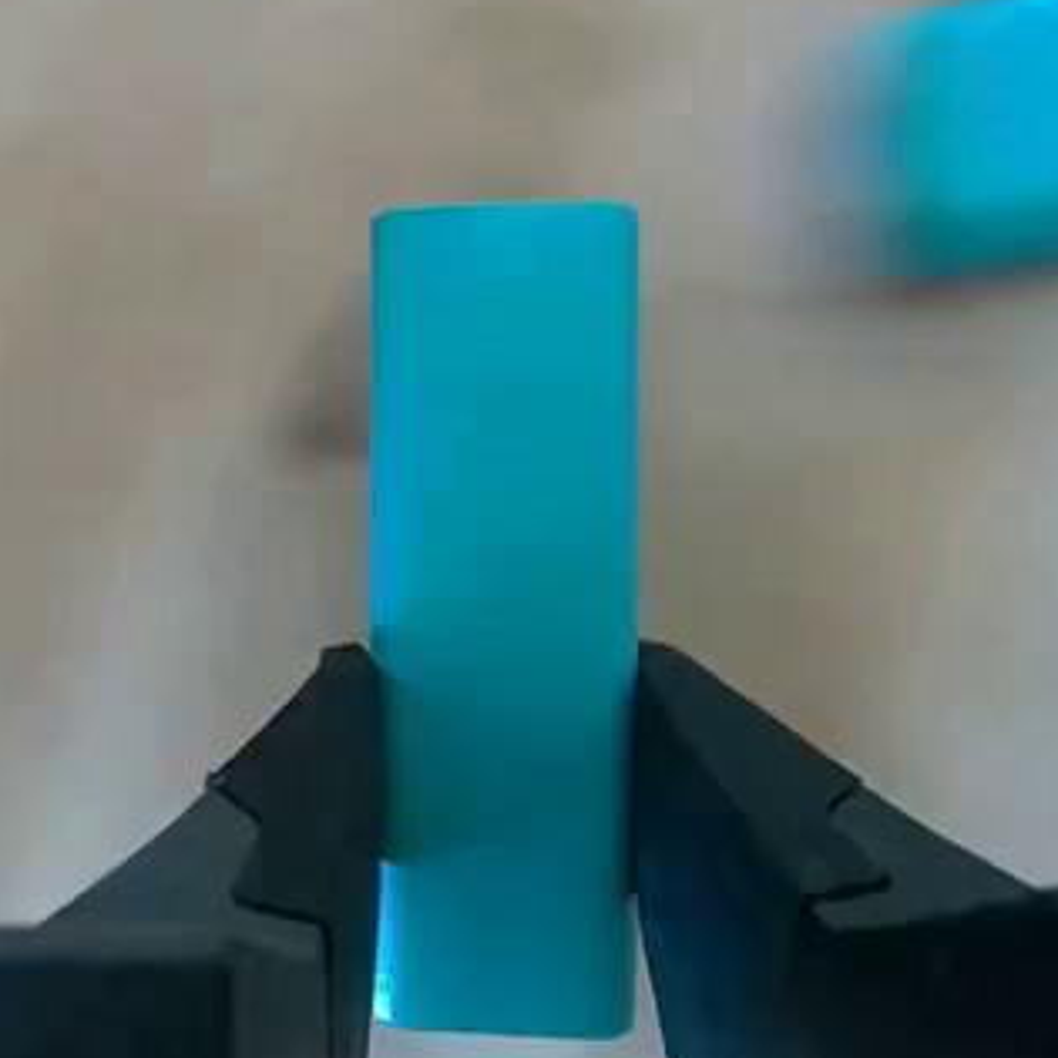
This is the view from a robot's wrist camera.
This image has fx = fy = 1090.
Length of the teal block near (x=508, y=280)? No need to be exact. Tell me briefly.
Roughly 7 centimeters at its longest.
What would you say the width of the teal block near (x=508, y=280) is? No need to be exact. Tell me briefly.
Probably around 2 centimeters.
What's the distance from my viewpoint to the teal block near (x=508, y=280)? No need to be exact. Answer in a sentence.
I'd estimate 10 centimeters.
